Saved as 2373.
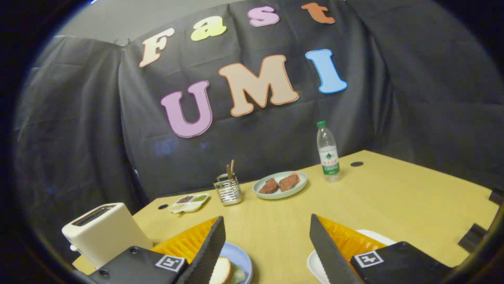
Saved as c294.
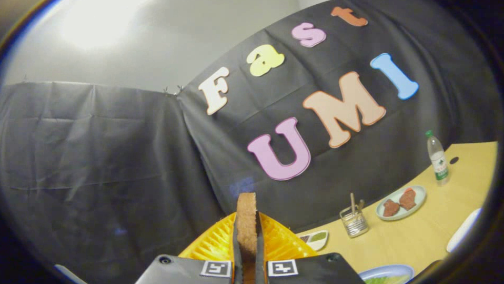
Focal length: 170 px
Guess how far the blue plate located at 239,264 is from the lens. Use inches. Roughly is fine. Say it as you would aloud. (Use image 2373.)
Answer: nine inches
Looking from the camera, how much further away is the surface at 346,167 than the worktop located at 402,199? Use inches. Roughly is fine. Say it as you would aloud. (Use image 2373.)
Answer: fourteen inches
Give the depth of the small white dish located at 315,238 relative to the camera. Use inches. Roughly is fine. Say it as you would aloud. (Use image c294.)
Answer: twenty-three inches
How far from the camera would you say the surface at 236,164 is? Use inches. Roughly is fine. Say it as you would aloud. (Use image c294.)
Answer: forty-one inches
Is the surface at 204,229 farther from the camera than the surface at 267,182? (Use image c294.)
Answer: no
